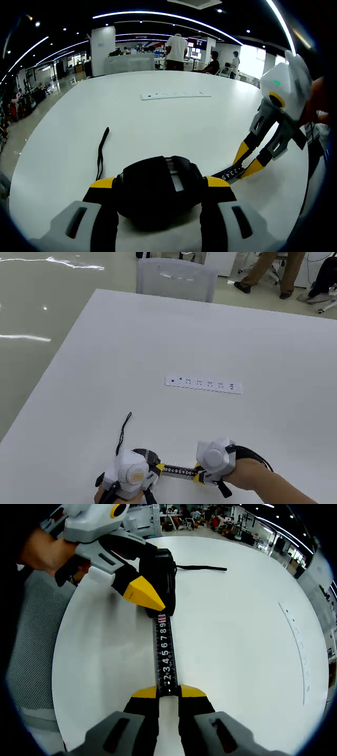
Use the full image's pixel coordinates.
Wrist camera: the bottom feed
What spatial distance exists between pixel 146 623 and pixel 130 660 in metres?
0.060

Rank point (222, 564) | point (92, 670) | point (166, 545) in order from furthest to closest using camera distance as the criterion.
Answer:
1. point (166, 545)
2. point (222, 564)
3. point (92, 670)

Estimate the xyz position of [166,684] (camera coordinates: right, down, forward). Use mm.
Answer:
(-4, 56, 110)

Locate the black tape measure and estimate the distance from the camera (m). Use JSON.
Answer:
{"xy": [162, 575], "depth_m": 0.118}

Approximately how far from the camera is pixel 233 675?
12.6 centimetres

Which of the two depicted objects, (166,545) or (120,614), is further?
(166,545)

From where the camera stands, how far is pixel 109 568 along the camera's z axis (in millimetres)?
88

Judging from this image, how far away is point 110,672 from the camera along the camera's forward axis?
0.442ft

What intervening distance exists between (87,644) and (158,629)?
0.438 feet

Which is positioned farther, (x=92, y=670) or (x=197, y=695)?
(x=92, y=670)

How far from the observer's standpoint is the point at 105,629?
0.541ft

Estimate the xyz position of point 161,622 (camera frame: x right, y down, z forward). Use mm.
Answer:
(-10, -14, 146)

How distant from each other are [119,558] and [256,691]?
0.843 ft

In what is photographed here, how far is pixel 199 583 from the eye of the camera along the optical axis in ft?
0.659

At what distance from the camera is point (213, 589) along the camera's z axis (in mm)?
194

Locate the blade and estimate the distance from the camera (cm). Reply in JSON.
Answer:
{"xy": [164, 651], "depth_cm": 12.6}

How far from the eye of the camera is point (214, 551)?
0.942 ft

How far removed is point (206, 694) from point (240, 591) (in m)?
0.211

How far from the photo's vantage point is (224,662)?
135 mm
